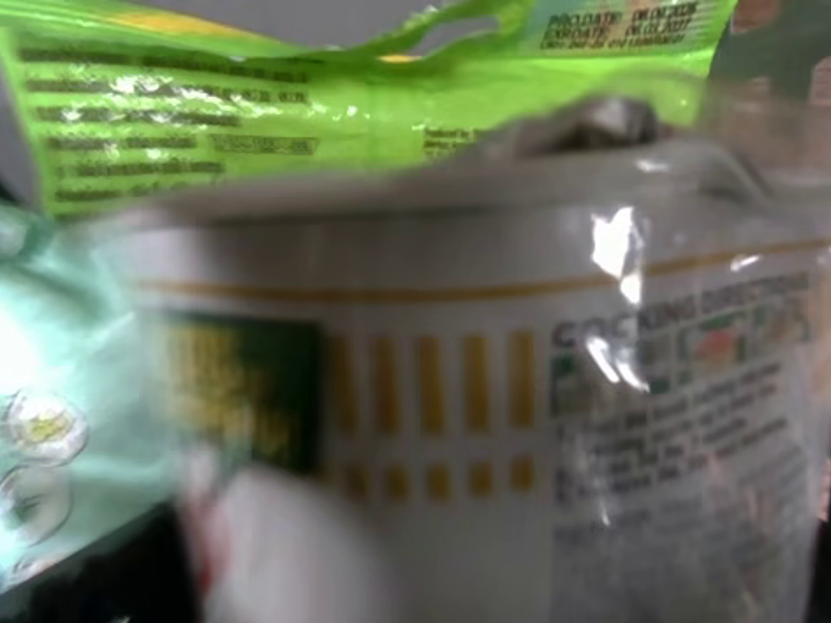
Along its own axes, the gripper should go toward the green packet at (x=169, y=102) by 2.1 in left and 2.5 in up.
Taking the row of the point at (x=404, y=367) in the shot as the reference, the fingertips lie below it.
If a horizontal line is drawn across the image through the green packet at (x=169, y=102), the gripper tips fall below it.
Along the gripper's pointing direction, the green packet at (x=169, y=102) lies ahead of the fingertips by 1.5 in.
